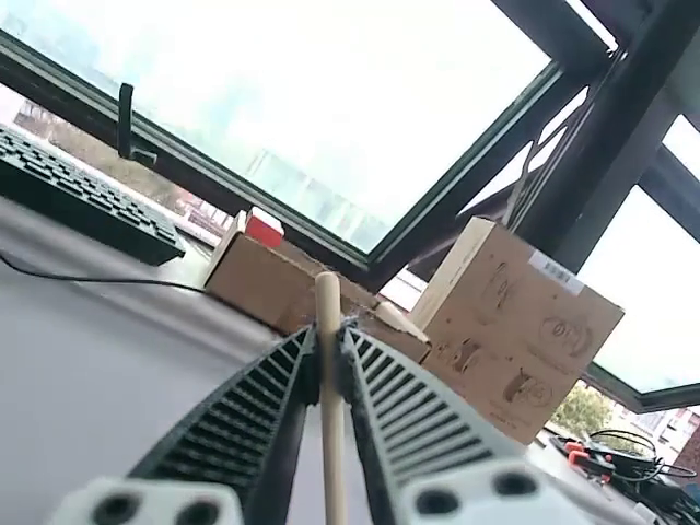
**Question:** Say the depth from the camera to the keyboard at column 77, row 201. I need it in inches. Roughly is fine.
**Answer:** 13 in

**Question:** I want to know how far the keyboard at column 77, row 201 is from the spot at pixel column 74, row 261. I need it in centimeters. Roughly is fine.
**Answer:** 4 cm

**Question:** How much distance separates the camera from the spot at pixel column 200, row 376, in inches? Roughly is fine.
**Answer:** 16 in

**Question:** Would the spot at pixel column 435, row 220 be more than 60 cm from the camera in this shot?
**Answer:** yes

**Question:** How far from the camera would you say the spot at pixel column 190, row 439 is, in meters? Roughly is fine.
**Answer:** 0.09 m

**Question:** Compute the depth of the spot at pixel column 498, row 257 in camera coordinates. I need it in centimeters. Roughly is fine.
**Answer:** 51 cm

